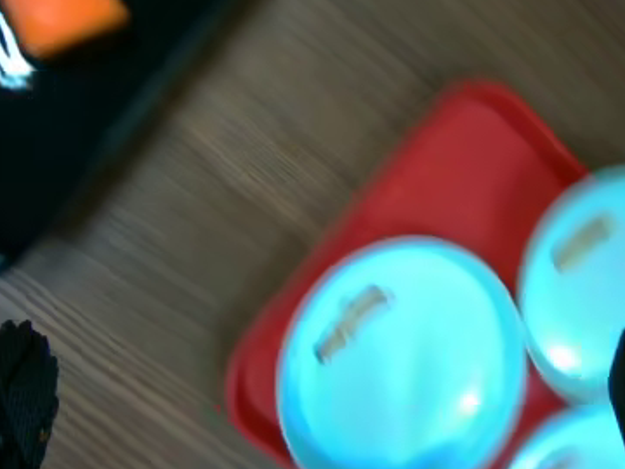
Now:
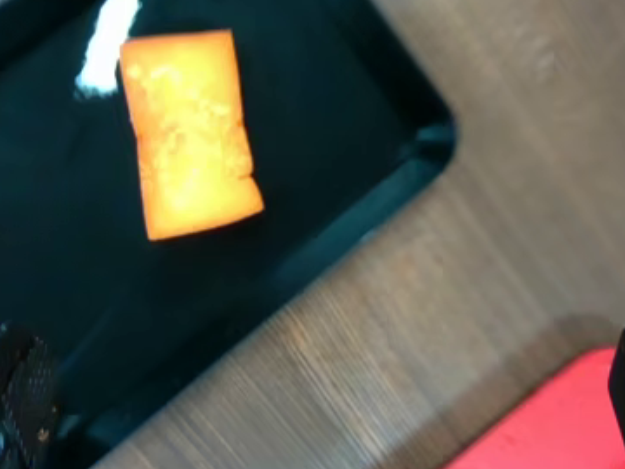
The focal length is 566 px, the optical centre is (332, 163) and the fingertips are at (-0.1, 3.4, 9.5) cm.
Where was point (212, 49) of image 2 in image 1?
out of view
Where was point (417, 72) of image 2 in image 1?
out of view
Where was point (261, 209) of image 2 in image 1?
[128, 16]
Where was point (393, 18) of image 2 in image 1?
out of view
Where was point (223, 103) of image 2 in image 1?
out of view
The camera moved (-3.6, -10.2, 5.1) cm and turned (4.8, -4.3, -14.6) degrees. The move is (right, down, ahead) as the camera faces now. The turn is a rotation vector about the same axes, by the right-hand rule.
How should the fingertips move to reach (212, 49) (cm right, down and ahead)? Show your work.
Same point in image 1: out of view, so can't triangulate
Estimated depth ≈ 26.5 cm
Right of the camera = (x - centre x) * depth / focal length = (212 - 332) * 26.5 / 566 = -5.6 cm
Down from the camera = (y - centre y) * depth / focal length = (49 - 163) * 26.5 / 566 = -5.3 cm
From the fingertips = (right, down, depth) - fingertips = (-5.6, -5.3, 26.5) - (-0.1, 3.4, 9.5) = (-5.5, -8.7, 17.0) cm
Would the fingertips close on that exact spot? no
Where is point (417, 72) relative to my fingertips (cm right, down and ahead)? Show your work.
Same point in image 1: out of view, so can't triangulate
Estimated depth ≈ 28.0 cm
Right of the camera = (x - centre x) * depth / focal length = (417 - 332) * 28.0 / 566 = 4.2 cm
Down from the camera = (y - centre y) * depth / focal length = (72 - 163) * 28.0 / 566 = -4.5 cm
From the fingertips = (right, down, depth) - fingertips = (4.2, -4.5, 28.0) - (-0.1, 3.4, 9.5) = (4.3, -7.9, 18.5) cm
Would the fingertips close on that exact spot? no
